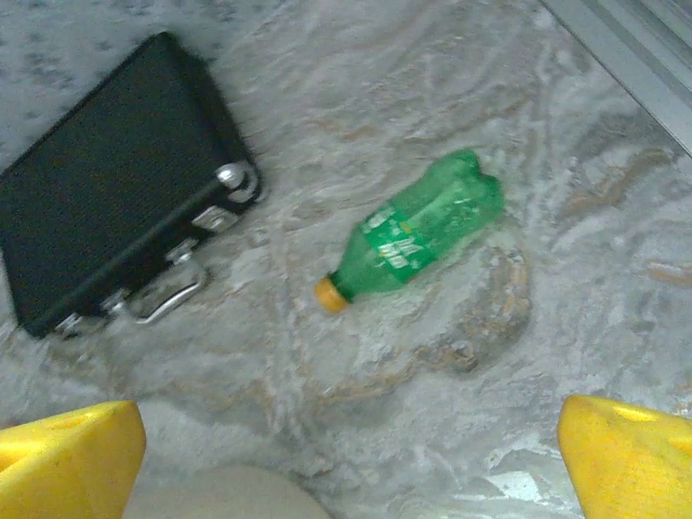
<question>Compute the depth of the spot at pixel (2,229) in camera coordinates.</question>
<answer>0.464 m</answer>
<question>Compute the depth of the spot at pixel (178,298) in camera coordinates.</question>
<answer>0.434 m</answer>
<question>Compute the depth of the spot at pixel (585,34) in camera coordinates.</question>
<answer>0.336 m</answer>
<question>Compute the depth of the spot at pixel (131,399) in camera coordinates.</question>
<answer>0.442 m</answer>
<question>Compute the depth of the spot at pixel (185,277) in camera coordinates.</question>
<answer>0.440 m</answer>
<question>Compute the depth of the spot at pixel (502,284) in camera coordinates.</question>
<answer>0.328 m</answer>
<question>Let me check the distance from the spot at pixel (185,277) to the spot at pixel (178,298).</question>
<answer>0.023 m</answer>
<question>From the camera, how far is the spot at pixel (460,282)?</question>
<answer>0.340 m</answer>
